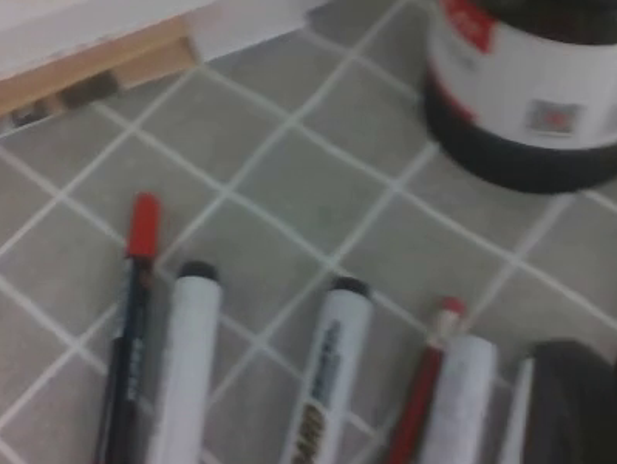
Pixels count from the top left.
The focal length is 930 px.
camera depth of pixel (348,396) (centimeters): 29.8
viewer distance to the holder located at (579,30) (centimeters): 27.2
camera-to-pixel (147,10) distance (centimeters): 34.5
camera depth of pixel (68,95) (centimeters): 35.6
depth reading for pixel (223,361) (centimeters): 30.4
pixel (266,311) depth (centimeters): 31.4
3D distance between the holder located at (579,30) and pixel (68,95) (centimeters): 18.8
